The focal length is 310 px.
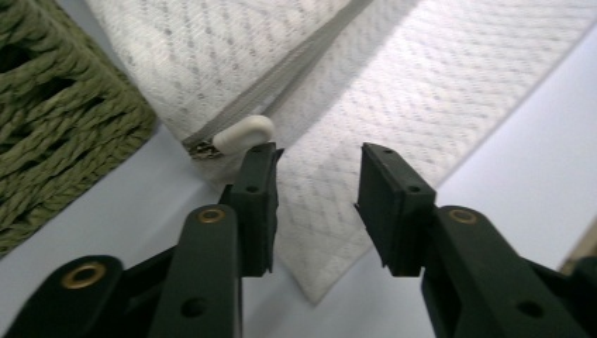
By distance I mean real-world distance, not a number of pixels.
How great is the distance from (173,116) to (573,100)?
17.6cm

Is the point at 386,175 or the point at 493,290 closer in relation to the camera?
the point at 493,290

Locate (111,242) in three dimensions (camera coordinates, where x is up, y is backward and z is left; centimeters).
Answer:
(-2.7, -11.3, 6.9)

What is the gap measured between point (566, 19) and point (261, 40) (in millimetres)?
158

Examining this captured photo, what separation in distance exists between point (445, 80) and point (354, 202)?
0.072 metres

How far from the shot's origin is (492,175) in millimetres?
132

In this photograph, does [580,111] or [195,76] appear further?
[580,111]

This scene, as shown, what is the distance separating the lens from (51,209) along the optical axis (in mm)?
106

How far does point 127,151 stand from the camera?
0.113 meters

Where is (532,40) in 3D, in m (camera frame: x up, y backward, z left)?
(0.063, -0.148, -0.114)

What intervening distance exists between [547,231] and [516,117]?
5.1 cm

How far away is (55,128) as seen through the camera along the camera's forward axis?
0.085 metres

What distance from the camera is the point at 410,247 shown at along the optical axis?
7.7cm

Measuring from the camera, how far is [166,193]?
0.118 meters

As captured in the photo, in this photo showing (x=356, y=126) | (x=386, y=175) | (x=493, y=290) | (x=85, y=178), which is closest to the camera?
(x=493, y=290)

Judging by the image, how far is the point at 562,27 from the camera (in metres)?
0.149

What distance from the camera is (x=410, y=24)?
0.143m
